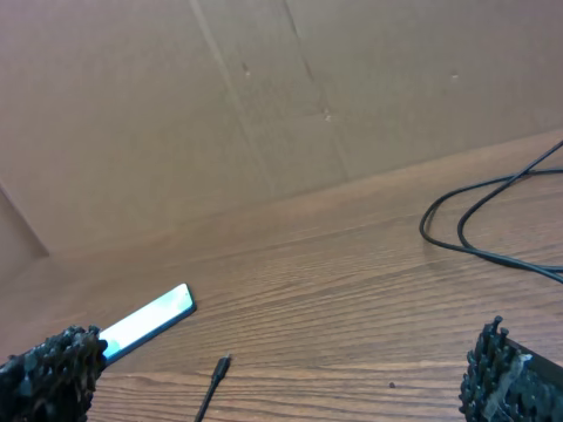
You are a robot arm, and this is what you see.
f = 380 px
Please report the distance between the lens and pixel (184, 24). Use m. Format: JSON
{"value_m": 0.601}

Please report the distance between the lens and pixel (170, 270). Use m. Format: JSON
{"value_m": 0.625}

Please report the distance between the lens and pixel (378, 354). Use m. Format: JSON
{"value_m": 0.314}

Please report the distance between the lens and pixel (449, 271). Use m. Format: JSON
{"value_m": 0.364}

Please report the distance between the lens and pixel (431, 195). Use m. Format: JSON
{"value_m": 0.498}

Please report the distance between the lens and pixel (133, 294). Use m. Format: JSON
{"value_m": 0.599}

